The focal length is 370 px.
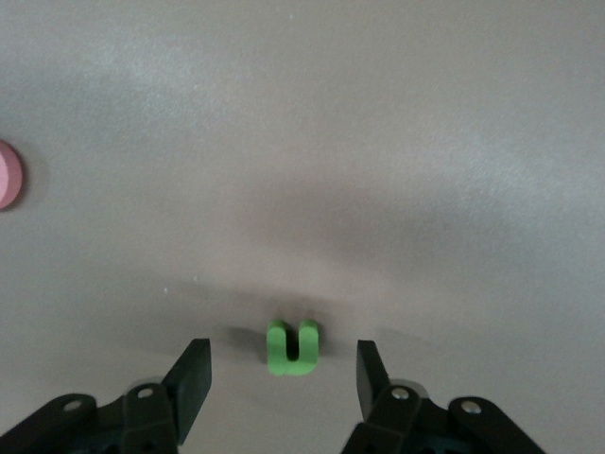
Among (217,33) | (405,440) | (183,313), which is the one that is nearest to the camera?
(405,440)

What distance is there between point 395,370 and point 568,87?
0.146 metres

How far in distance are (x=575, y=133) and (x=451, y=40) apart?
67 mm

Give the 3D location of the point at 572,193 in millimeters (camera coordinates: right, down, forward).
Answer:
(118, -17, 161)

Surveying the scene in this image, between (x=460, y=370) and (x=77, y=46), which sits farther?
(x=460, y=370)

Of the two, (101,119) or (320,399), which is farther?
(320,399)

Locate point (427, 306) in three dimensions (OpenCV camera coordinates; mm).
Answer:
(57, 36, 171)

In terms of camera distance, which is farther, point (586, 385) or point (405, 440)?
point (586, 385)

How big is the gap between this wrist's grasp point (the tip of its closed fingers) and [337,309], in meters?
0.036

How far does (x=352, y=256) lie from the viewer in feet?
0.545

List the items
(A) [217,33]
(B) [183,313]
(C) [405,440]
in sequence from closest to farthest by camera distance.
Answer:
(C) [405,440] → (A) [217,33] → (B) [183,313]

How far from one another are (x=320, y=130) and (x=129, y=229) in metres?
0.095

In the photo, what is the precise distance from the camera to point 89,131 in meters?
0.154

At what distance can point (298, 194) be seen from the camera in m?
0.160

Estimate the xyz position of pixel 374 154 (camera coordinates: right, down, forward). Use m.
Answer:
(0.030, -0.033, 0.157)

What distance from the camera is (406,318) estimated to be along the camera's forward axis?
0.566ft

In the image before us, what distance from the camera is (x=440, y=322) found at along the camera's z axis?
0.568ft

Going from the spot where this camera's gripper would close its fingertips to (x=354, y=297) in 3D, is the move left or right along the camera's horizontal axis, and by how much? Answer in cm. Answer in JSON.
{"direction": "right", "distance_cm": 3.3}

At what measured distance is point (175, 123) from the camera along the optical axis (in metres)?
0.153

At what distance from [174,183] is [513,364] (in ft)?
0.596

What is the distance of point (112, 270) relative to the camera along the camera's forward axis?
0.545 ft

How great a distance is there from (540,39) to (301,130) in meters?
0.104

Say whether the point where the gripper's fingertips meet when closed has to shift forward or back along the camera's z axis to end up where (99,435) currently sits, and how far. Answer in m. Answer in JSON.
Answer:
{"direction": "back", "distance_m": 0.062}

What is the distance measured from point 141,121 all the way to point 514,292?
7.23 inches

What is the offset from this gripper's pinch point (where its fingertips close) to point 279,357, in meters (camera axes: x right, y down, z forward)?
(-0.002, -0.004, 0.003)

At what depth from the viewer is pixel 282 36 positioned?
0.147 metres

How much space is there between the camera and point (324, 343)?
17.5cm
